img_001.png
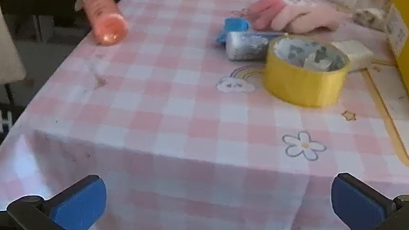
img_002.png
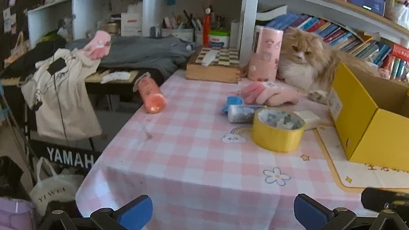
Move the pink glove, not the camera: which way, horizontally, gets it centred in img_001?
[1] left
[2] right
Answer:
1
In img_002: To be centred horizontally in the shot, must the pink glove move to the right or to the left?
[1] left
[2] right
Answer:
1
